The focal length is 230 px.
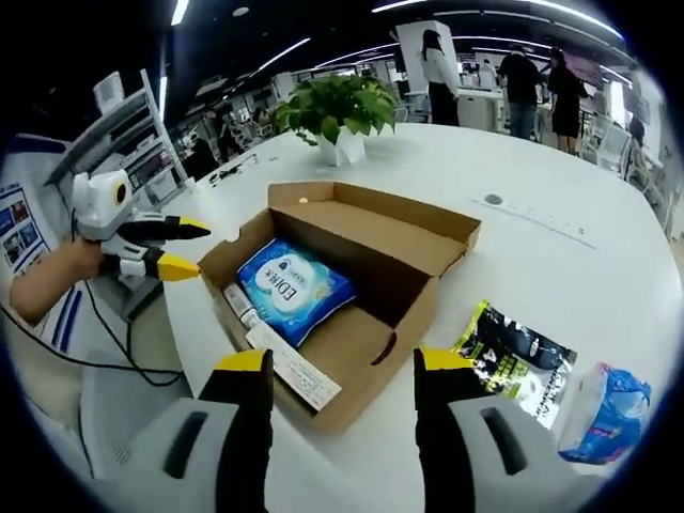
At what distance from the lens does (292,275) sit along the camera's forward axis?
0.30 meters

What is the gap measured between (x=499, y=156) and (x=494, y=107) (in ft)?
8.97

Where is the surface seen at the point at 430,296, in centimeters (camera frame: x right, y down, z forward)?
(7.4, 3.7, 17.8)

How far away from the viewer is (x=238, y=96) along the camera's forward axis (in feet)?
15.09

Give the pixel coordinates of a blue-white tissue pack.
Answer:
(604, 412)

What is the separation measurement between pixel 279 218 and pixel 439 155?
0.51 m

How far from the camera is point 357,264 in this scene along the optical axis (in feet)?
0.84

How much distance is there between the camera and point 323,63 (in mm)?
4641

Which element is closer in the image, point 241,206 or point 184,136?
point 241,206

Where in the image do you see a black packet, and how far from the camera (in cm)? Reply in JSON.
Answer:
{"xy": [514, 347], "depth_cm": 17.4}

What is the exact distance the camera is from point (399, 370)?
205mm

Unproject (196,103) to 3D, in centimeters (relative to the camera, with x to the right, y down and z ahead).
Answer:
(-389.4, -399.4, 405.9)

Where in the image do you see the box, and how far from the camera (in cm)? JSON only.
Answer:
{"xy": [426, 229], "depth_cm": 33.0}

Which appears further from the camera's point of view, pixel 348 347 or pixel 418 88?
pixel 418 88

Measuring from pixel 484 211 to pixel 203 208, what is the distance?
3.048 ft

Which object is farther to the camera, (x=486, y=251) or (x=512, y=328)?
(x=486, y=251)

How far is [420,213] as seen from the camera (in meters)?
0.33

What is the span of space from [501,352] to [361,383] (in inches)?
6.35

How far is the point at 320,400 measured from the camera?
14.6 centimetres

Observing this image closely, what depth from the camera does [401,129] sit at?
2.887 ft
